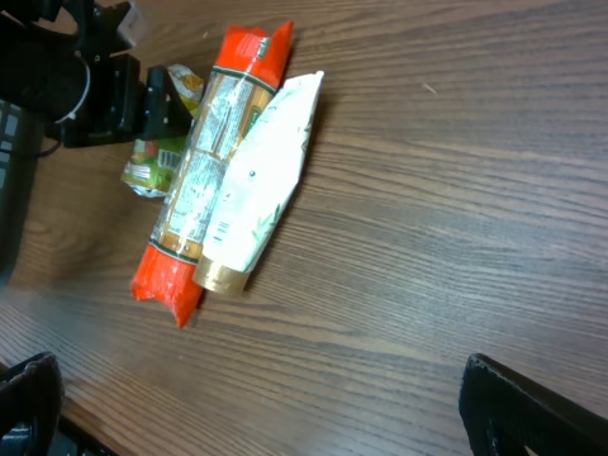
> My camera shows the long packet seen at (x=251, y=63); should I move up or down in this frame to point straight at it?
up
> Test item: indicate whether the long packet seen at (x=251, y=63) is located left or right of the gripper.
left
> Distance from the jaw tips to the long packet seen at (x=251, y=63) along the approach axis, in cm? Just the number.
34.2
